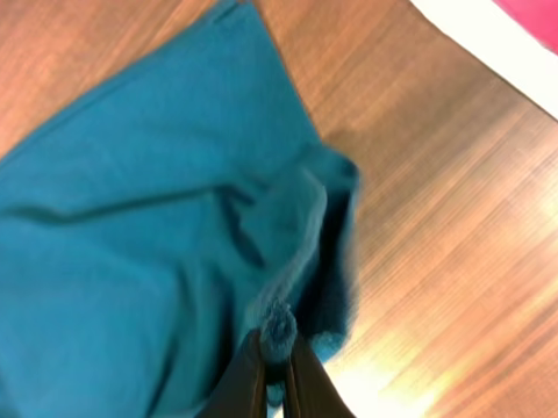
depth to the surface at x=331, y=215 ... 30.5 centimetres
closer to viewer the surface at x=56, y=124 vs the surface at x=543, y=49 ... The surface at x=543, y=49
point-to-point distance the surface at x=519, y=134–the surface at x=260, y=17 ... 21.8 centimetres
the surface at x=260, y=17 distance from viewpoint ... 30.1 centimetres
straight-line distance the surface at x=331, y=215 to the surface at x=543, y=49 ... 19.4 centimetres
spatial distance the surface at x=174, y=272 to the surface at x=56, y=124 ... 17.4 centimetres
